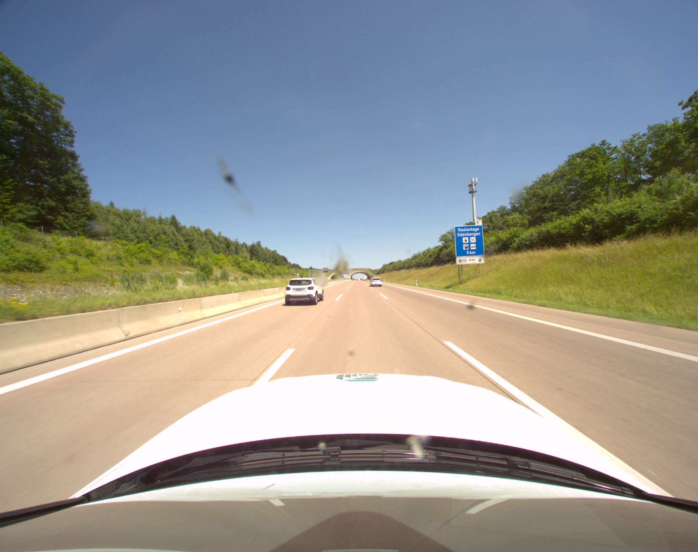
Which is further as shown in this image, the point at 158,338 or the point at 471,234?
the point at 471,234

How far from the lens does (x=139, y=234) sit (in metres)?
69.5

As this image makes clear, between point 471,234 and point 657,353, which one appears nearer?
point 657,353

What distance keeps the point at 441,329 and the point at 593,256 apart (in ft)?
55.3

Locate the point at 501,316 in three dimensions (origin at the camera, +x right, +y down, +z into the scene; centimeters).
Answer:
(547, 152, 970)

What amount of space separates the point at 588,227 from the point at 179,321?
29.9 meters

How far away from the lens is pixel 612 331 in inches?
268

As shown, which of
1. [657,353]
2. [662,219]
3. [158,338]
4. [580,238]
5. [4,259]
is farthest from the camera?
[4,259]

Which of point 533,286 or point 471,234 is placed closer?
point 533,286

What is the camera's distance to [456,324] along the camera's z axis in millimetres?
8195

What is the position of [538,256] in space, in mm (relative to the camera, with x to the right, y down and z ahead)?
(17556, -1688, 24784)

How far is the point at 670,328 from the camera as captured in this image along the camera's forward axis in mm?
6964

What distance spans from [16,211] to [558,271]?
7044cm

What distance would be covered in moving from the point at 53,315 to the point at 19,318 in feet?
1.91

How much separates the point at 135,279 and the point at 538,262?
48688 mm

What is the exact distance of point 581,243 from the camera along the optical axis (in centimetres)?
2336

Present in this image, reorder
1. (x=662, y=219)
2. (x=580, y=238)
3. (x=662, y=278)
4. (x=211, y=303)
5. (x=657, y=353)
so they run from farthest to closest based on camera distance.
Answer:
(x=580, y=238) > (x=662, y=219) > (x=662, y=278) > (x=211, y=303) > (x=657, y=353)

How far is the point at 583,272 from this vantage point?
16.6m

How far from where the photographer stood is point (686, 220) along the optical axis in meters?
15.1

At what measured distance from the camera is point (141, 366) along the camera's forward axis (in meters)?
4.68

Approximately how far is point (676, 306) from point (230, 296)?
723 inches

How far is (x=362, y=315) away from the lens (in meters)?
10.4

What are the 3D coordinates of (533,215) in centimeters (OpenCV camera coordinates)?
(4042, -1317, 5882)
